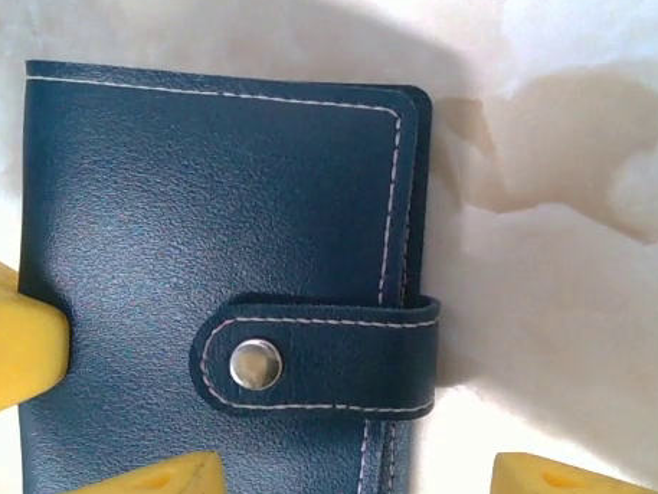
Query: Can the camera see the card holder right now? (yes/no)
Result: Yes
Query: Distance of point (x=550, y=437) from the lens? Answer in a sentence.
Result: Point (x=550, y=437) sits about 10.5 cm away.
